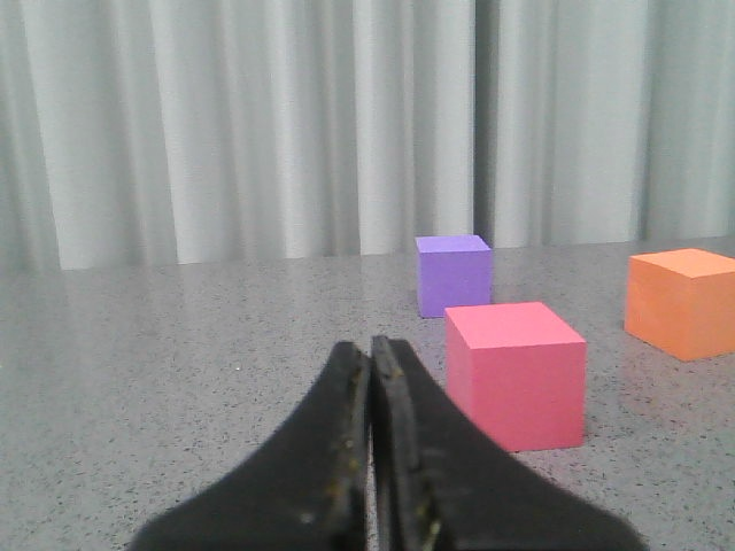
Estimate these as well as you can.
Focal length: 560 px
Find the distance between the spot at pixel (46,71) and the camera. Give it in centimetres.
about 64.4 centimetres
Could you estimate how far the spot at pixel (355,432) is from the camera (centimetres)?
about 8.4 centimetres
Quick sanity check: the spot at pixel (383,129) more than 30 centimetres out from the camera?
yes
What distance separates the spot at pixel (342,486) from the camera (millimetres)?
about 66 millimetres
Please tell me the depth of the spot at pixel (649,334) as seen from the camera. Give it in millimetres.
about 422 millimetres
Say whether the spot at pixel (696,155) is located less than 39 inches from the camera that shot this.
yes
